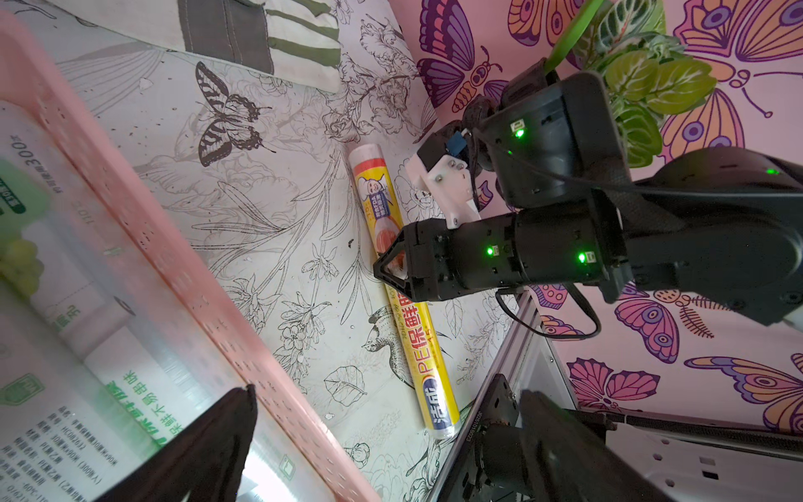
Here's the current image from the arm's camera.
The gap between the jaw tips and the yellow roll at pixel (x=423, y=339) is about 21.1 centimeters.
